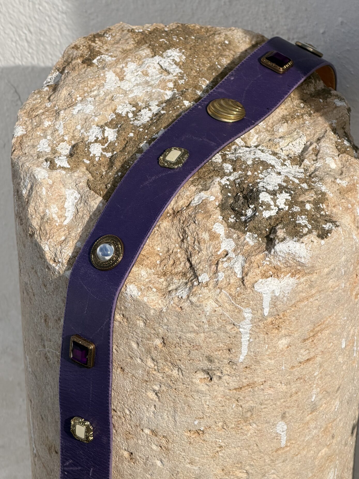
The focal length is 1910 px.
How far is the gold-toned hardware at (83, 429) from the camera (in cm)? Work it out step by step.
Edge pixels: (81, 417), (82, 441)
Real size ≈ 1.9 cm
Size in pixels = sqrt((82 - 81)^2 + (441 - 417)^2) = 24 px
Distance = focal length * real size / size in pixels = 1910 * 1.9 / 24 = 151.2 cm
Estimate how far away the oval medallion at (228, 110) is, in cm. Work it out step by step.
Edge pixels: (206, 107), (245, 114)
Real size ≈ 3.1 cm
Size in pixels = sqrt((245 - 206)^2 + (114 - 107)^2) = 40 px
Distance = focal length * real size / size in pixels = 1910 * 3.1 / 40 = 148.0 cm
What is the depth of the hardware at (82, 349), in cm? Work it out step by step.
Edge pixels: (72, 335), (91, 367)
Real size ≈ 2.8 cm
Size in pixels = sqrt((91 - 72)^2 + (367 - 335)^2) = 37 px
Distance = focal length * real size / size in pixels = 1910 * 2.8 / 37 = 144.5 cm
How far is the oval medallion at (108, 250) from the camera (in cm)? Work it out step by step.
Edge pixels: (106, 234), (106, 270)
Real size ≈ 2.6 cm
Size in pixels = 270 - 234 = 36 px
Distance = focal length * real size / size in pixels = 1910 * 2.6 / 36 = 137.9 cm
